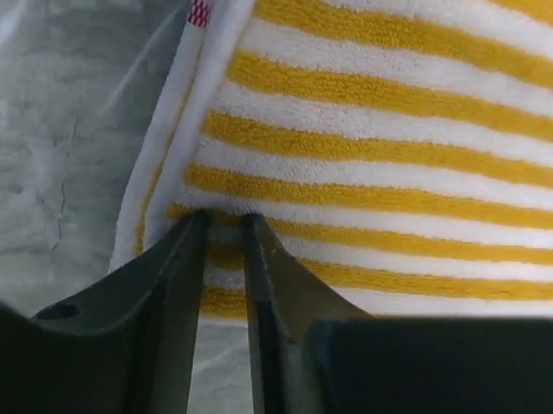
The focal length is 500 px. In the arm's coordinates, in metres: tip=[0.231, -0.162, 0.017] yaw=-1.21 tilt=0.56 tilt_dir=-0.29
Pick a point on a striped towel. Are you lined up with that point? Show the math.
Striped towel: at (407, 79)
Going straight down, the gripper lands at: (221, 220)
Error right in the picture ≈ 0.054 m
Error up in the picture ≈ 0.041 m
Picture right, in the arm's axes = (cos(yaw), sin(yaw)) = (cos(-1.21), sin(-1.21)) = (0.353, -0.936)
Picture up, in the arm's axes = (-sin(yaw), cos(yaw)) = (0.936, 0.353)
Move = error right × picture right + error up × picture up = 0.054 × (0.353, -0.936) + 0.041 × (0.936, 0.353) = (0.057, -0.036) m
Goal = tip + move = (0.231, -0.162) + (0.057, -0.036) = (0.288, -0.198) m
Distance to move = √(0.057² + (-0.036)²) = 0.067 m
Lined up (within 0.02 m)? 0.067 ≥ 0.02, so no
